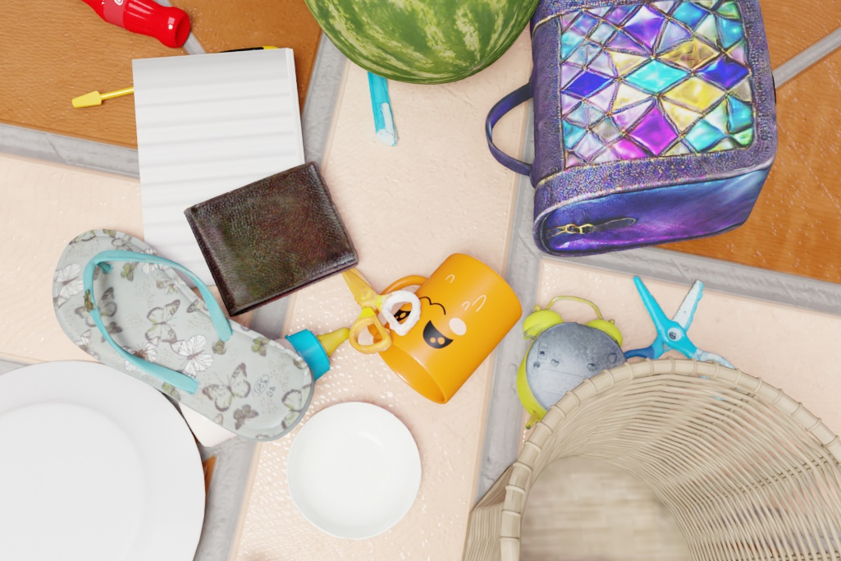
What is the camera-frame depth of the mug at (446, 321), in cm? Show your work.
Edges: (486, 264), (393, 372)
Real span across the line of sight ~ 11.6 cm
Span in pixels = sqrt((486 - 393)**2 + (372 - 264)**2) = 143 px
Focal length ~ 750 px
Depth = focal length * real span / span in pixels = 750 * 11.6 / 143 = 60.8 cm
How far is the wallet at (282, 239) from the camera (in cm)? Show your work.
Edges: (205, 263), (336, 207)
Real span across the line of sight ~ 12.0 cm
Span in pixels = sqrt((336 - 205)**2 + (263 - 207)**2) = 142 px
Depth = focal length * real span / span in pixels = 750 * 12.0 / 142 = 63.4 cm
